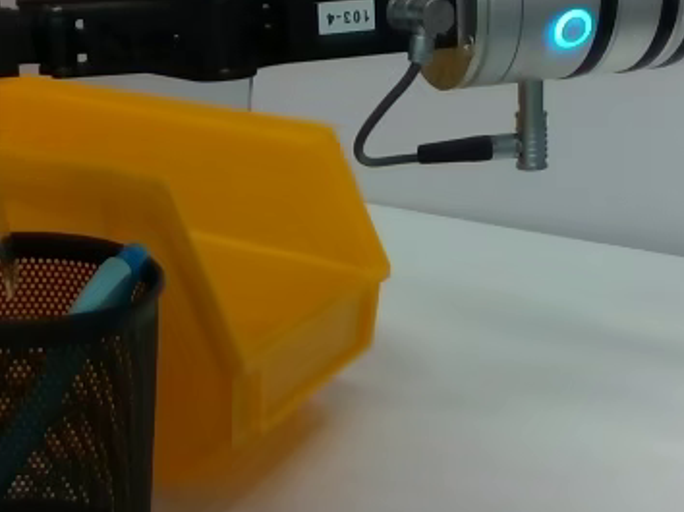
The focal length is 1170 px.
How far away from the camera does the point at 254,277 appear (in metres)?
0.541

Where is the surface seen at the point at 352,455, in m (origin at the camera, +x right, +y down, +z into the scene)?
(0.004, 0.082, 0.485)

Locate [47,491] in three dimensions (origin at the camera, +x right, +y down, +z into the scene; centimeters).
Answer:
(-8.2, 6.5, 33.0)

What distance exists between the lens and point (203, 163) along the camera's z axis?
0.544m

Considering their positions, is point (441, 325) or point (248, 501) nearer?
point (248, 501)

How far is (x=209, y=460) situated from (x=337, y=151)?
160mm

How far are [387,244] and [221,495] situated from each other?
0.372 m

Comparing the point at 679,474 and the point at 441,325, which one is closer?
the point at 679,474

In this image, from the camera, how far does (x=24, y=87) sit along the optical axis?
0.575 m

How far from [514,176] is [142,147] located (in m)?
0.377

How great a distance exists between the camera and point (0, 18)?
325mm

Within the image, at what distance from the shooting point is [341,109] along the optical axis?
884 millimetres

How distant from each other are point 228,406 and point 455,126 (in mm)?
491

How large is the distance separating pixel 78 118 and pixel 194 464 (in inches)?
8.33

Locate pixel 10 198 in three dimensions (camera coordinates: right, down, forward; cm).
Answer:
(-12.1, -2.1, 42.9)

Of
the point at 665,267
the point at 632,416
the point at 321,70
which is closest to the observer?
the point at 632,416

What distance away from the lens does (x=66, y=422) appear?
326mm

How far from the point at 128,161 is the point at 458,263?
0.897ft

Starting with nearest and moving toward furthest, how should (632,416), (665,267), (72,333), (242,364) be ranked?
(72,333) → (242,364) → (632,416) → (665,267)

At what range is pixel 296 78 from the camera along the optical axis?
34.92 inches

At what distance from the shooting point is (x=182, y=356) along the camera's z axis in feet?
1.353

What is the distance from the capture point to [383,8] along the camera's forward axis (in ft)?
1.146
